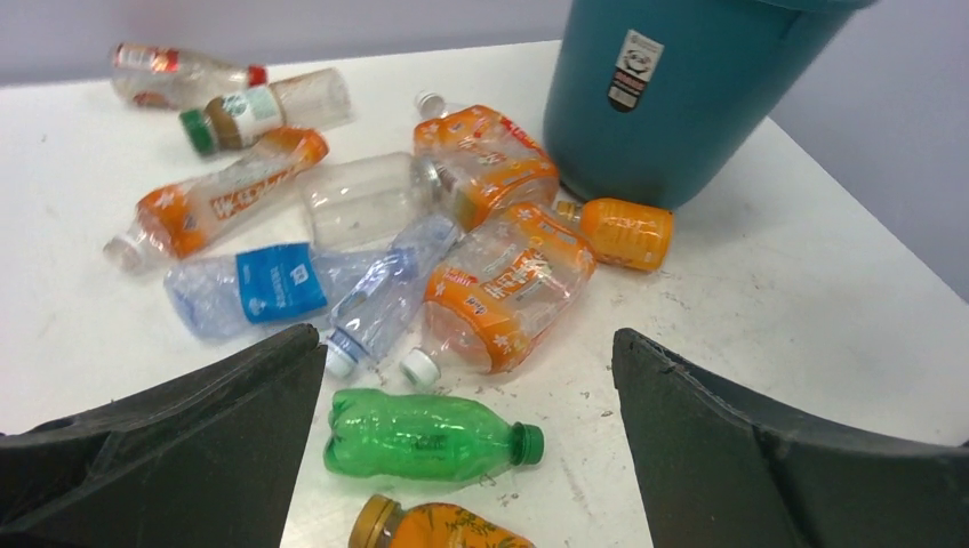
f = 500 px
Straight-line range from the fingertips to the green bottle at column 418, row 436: 0.22 metres.
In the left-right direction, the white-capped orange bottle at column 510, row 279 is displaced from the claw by 0.03 metres right.
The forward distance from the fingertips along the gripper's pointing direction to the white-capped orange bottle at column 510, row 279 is 0.18 metres.
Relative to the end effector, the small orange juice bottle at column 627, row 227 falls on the right.
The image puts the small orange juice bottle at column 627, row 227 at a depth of 0.49 metres.
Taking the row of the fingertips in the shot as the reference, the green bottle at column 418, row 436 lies below it.
